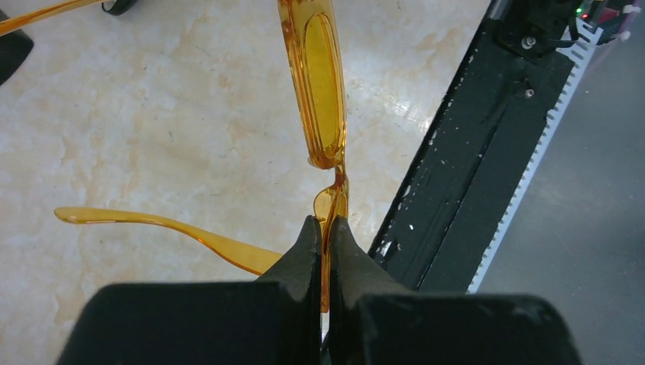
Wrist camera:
For the log: distance between the black base rail at 487,151 and point 255,193 (mm)? Roughly is fine. Digits only. Answer: 254
please estimate depth for the black base rail at 487,151
Report lengths in mm. Roughly is fine. Digits only. Answer: 360
Estimate how far from the lens point 246,79 is. Report lengths in mm. Roughly is fine. Digits only. Answer: 322
If you measured from the camera, would point 553,176 or point 336,259 be closer? Answer: point 336,259
Give the 3D distance separating point 176,174 and point 197,230. Report lengths in mm. Roughly is fine. Digits only. Answer: 59
